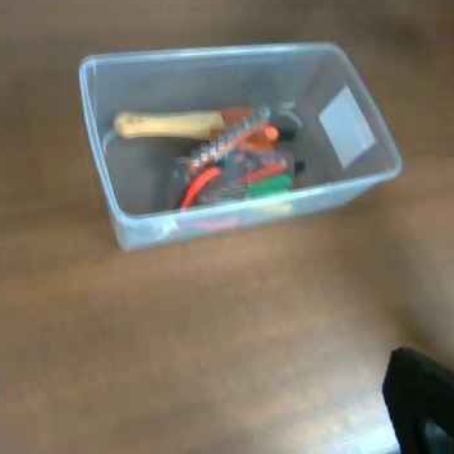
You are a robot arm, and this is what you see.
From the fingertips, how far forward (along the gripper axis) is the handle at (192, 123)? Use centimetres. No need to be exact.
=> 42 centimetres
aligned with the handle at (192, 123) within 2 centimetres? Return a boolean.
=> false
